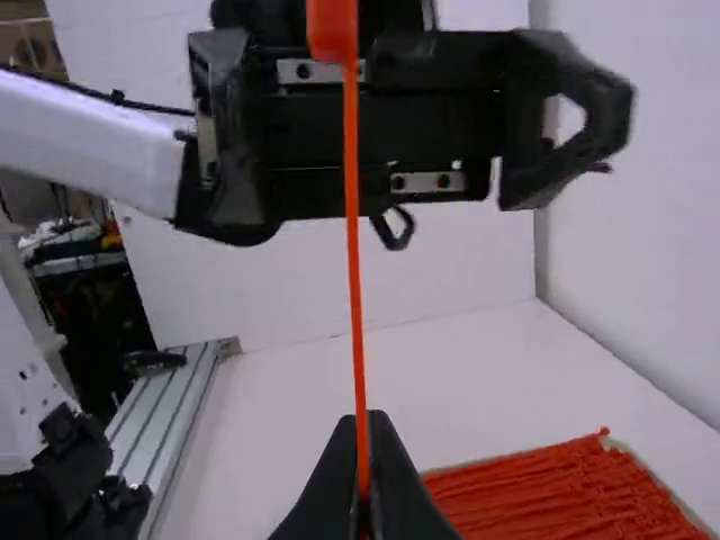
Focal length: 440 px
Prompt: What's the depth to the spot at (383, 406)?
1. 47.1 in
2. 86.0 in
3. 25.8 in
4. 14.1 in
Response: 3. 25.8 in

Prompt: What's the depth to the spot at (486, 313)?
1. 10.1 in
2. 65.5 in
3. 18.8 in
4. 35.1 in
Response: 4. 35.1 in

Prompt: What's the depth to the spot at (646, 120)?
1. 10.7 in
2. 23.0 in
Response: 2. 23.0 in

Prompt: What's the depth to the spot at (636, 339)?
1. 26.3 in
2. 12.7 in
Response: 1. 26.3 in

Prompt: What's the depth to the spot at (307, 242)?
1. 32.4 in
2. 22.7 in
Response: 1. 32.4 in

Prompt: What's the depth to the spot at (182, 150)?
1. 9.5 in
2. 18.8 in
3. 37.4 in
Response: 1. 9.5 in

